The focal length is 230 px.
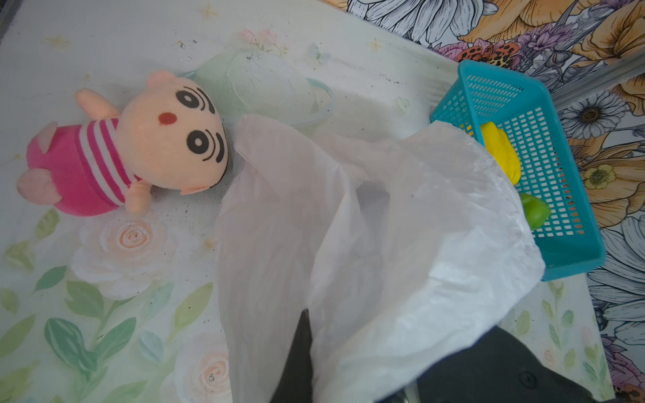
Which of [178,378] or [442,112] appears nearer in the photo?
[178,378]

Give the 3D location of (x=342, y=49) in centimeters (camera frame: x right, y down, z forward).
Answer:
(5.5, -27.1, 45.0)

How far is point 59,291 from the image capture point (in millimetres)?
231

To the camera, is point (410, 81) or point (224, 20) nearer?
point (224, 20)

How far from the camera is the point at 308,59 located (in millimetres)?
414

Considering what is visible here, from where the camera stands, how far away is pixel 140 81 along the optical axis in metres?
0.307

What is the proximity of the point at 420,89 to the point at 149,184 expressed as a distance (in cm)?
52.9

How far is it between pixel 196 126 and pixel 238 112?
0.123 metres

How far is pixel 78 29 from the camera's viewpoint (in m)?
0.296

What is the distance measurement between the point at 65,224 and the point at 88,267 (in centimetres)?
5.1

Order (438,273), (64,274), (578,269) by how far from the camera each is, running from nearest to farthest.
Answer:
(438,273), (64,274), (578,269)

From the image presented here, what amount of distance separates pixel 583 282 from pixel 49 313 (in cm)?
92.1

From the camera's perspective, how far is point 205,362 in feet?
0.841

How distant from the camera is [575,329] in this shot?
1.536 ft

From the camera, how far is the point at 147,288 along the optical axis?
0.252 m

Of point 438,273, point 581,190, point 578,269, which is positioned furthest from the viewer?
point 581,190

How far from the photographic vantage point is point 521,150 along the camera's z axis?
518 millimetres

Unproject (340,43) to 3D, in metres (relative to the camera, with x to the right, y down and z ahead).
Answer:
(0.049, -0.283, 0.452)

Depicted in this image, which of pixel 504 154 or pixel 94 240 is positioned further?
pixel 504 154

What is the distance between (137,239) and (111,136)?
108 mm

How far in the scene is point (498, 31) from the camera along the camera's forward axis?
0.522 meters

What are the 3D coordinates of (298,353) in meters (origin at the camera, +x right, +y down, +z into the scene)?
(-0.005, 0.045, 0.069)

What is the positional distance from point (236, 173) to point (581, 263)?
0.542 m
